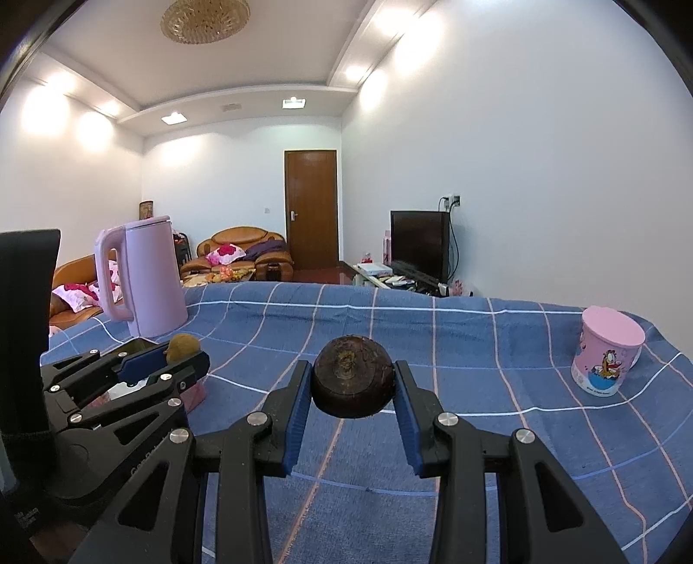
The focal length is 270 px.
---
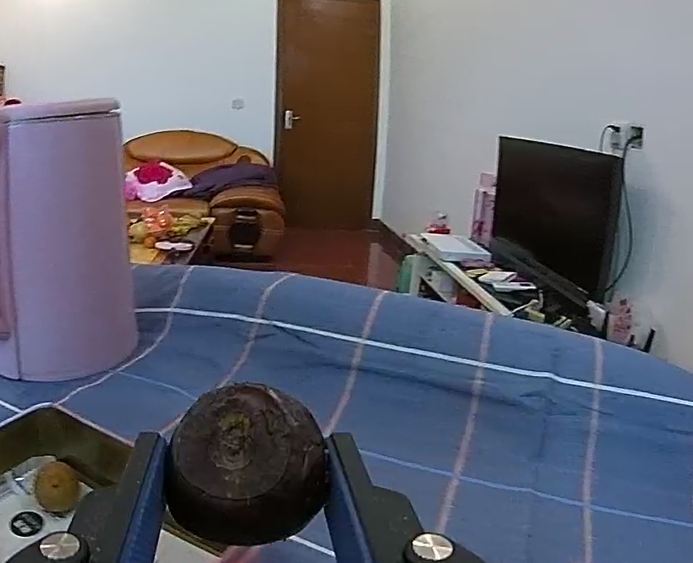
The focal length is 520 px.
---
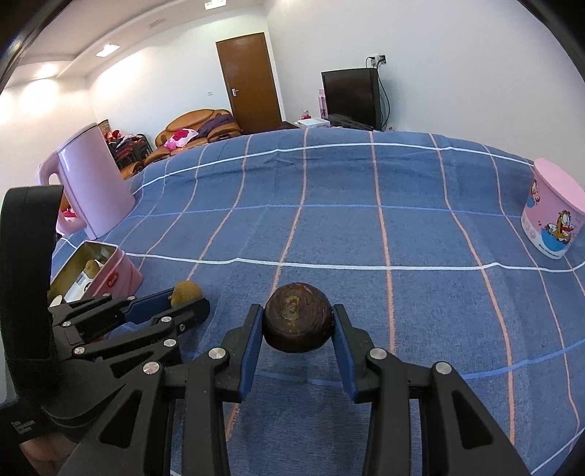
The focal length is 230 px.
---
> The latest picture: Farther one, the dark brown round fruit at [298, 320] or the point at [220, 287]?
the point at [220, 287]
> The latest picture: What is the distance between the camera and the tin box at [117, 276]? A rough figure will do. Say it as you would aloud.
seventeen centimetres
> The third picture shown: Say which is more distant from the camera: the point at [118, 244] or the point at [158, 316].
the point at [118, 244]
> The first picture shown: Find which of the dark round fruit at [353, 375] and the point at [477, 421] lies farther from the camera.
the point at [477, 421]
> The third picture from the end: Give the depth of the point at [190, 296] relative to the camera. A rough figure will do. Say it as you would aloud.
fifty-one centimetres
